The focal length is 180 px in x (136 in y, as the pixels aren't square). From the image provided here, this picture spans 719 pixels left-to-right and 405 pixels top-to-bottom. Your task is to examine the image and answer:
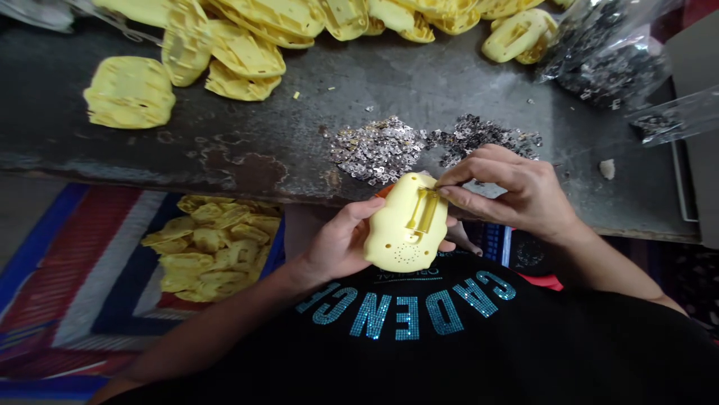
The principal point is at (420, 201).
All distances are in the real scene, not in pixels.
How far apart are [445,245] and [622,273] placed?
18.6 cm

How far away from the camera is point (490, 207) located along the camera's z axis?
0.491ft

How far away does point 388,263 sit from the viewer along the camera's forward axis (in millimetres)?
144

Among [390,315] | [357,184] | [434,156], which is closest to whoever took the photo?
[390,315]

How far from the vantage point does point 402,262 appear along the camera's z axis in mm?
148

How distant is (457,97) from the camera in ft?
0.970

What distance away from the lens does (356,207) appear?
145 mm

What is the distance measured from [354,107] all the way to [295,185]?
16.9cm

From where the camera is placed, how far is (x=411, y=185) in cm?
16.6

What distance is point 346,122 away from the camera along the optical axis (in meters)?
0.259

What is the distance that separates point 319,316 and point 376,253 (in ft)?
0.249

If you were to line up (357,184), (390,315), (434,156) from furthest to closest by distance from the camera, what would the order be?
(434,156)
(357,184)
(390,315)

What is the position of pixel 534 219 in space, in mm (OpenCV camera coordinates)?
(89, 19, 142)

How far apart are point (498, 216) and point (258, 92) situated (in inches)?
13.77

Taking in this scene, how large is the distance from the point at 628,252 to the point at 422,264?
0.940 meters

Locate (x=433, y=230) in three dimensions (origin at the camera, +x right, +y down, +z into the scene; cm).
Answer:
(1.1, 3.6, 16.7)

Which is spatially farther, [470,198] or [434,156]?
[434,156]

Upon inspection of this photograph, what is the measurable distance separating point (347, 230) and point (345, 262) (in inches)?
2.05

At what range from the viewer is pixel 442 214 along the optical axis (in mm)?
176

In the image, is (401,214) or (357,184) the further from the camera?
(357,184)

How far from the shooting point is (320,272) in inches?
6.73

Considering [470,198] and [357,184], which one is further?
[357,184]

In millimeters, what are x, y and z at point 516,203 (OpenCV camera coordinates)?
(73, 3, 140)
